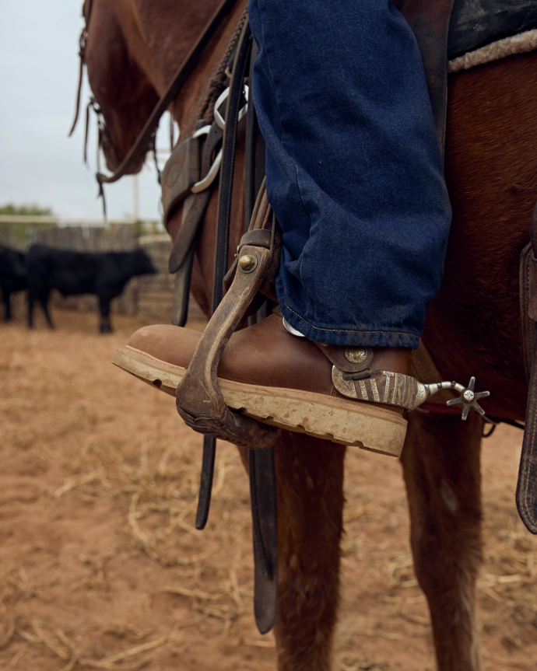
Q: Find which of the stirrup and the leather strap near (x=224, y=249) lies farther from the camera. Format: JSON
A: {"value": "leather strap"}
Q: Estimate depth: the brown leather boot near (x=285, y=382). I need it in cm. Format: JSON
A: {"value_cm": 73.5}
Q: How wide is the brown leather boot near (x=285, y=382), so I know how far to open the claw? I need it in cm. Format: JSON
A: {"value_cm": 9.1}
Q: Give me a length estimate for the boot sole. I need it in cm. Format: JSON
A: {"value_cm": 30.3}
